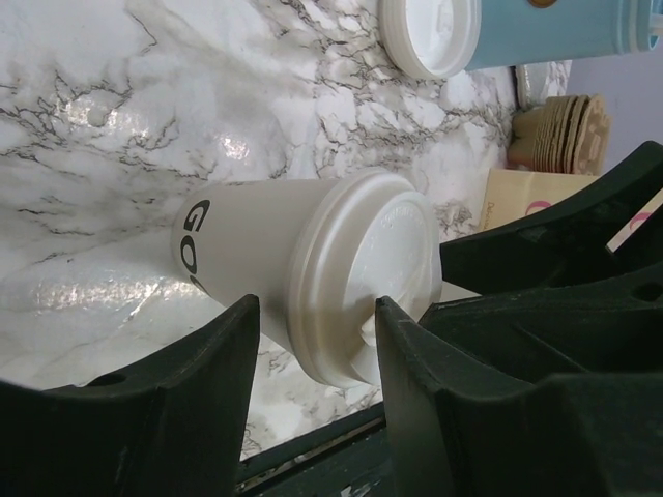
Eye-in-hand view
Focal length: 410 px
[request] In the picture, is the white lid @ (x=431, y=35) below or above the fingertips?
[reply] Above
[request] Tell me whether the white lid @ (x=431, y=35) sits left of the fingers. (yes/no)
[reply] No
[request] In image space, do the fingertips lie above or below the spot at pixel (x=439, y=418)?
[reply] Above
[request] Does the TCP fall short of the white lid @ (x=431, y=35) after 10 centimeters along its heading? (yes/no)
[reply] Yes
